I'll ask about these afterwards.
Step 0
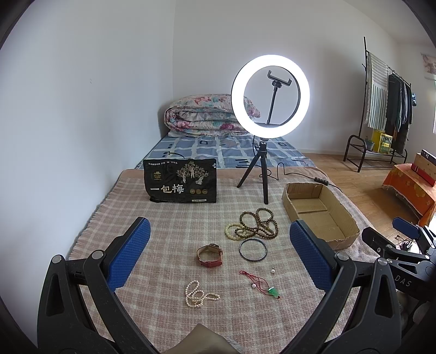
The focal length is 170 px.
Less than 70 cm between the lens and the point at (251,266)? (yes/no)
Yes.
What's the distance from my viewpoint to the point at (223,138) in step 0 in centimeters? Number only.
126
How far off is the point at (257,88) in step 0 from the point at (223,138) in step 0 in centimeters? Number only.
81
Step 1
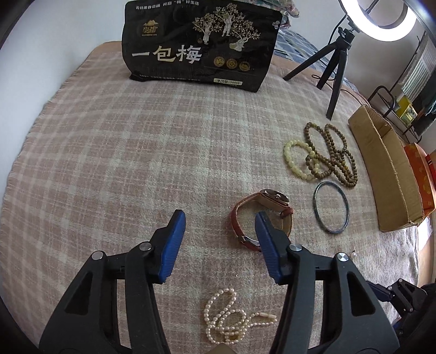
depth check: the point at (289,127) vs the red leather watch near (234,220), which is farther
point at (289,127)
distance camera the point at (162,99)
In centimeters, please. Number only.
22
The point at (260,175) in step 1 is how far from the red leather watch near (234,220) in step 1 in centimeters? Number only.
6
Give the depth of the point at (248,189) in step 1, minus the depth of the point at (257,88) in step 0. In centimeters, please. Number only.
-143
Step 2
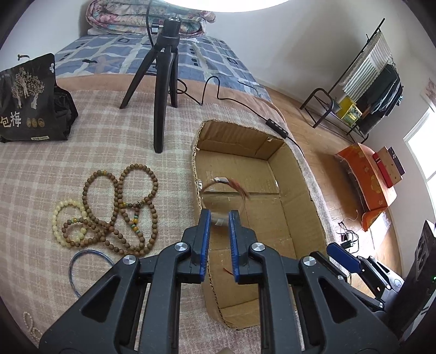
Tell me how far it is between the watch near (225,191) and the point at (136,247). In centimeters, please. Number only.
15
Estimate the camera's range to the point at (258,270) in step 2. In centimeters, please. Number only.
7
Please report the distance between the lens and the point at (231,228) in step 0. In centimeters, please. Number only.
44
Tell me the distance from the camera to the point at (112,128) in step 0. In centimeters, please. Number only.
58
